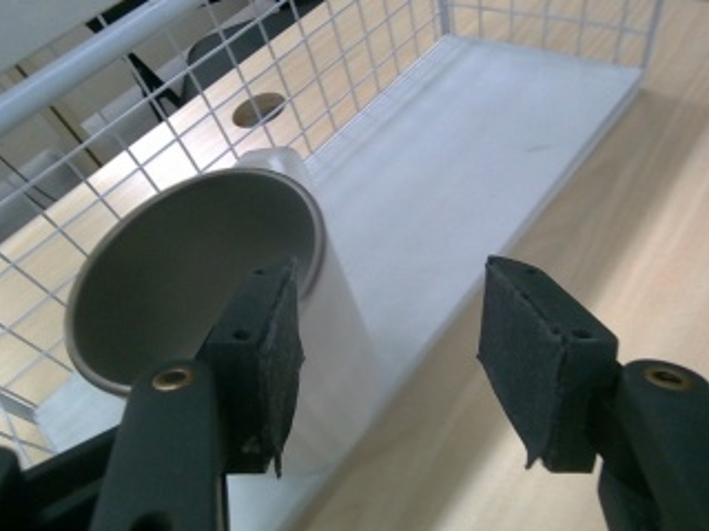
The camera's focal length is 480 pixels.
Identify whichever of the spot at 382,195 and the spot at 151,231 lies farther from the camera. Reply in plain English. Depth comparison of the spot at 382,195 and the spot at 151,231: the farther is the spot at 382,195.
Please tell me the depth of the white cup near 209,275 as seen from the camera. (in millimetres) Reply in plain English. The camera sees the white cup near 209,275 at a depth of 188mm.
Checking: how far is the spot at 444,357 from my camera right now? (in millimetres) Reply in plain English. Seen from the camera, the spot at 444,357 lies at a depth of 235mm.
